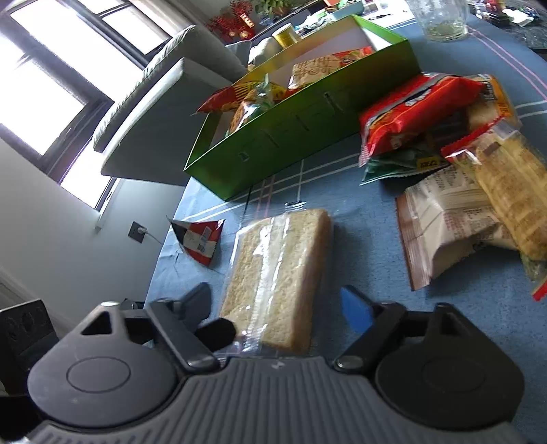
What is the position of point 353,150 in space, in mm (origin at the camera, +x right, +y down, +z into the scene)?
(72, -70, 220)

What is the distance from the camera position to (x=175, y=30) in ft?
5.236

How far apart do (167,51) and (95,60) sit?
4.280 feet

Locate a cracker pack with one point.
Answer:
(509, 191)

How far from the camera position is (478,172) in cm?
10.3

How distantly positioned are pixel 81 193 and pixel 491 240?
137.3 centimetres

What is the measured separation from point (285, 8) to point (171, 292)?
2.390 m

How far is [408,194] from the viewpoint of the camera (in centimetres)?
15.5

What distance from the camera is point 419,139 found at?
0.153m

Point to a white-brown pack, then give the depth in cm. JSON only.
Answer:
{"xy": [444, 219], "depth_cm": 11.4}

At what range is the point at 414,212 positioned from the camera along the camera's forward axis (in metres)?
0.145

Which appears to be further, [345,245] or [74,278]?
[74,278]

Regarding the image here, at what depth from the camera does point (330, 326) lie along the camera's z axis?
0.152 metres

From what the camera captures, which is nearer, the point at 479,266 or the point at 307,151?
the point at 479,266

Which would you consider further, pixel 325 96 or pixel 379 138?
pixel 325 96

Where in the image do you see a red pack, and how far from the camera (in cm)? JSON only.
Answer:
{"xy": [417, 109], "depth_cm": 13.2}

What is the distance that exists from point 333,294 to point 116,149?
0.762 meters

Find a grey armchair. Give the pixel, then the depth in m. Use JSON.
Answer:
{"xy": [154, 113], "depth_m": 0.554}

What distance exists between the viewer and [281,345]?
0.137m

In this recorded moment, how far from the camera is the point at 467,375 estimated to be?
0.040m

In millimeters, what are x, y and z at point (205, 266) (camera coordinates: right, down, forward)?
(-78, 45, 272)
